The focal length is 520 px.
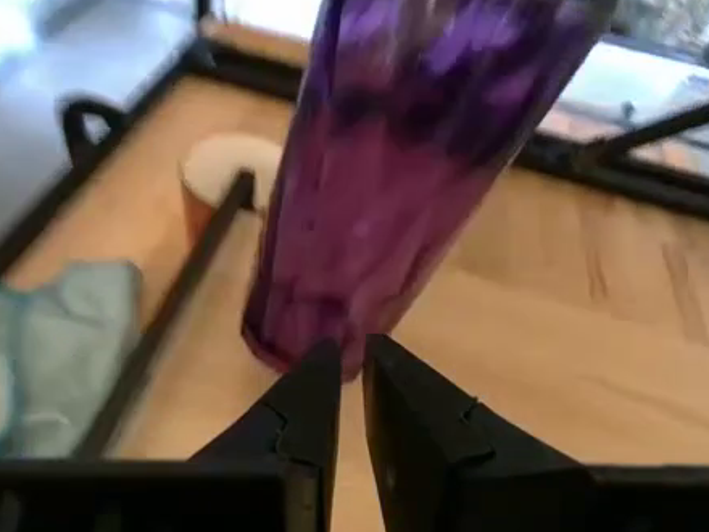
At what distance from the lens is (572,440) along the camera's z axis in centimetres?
26.0

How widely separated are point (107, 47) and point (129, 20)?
0.30m

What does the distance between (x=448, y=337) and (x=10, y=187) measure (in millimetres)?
1796

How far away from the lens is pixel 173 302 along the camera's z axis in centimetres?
22.1

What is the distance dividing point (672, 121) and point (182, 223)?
1.749 ft

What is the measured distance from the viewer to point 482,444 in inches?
2.47

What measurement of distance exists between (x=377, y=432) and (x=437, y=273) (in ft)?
0.78

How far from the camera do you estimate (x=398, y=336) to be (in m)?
0.28

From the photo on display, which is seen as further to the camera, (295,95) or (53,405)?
(295,95)

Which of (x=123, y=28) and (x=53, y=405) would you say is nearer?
(x=53, y=405)

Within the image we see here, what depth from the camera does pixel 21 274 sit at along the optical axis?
16.58 inches

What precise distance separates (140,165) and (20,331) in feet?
0.78

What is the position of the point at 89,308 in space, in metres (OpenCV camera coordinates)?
(-0.208, 0.034, 0.392)

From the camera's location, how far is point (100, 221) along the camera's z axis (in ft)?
1.57

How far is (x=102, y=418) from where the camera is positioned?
182 millimetres

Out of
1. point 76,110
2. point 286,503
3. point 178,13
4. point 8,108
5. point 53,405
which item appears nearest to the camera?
point 286,503

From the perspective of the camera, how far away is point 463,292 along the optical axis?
0.31m

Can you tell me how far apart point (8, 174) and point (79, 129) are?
139.3 cm

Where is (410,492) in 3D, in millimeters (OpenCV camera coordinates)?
(8, 32, 74)

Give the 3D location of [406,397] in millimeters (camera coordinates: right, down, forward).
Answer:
(7, 19, 75)

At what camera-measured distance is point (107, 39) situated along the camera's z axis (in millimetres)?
2373

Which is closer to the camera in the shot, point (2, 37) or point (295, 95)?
point (295, 95)

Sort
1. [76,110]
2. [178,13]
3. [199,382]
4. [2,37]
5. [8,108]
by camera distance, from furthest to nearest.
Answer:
[178,13] > [2,37] > [8,108] > [76,110] > [199,382]
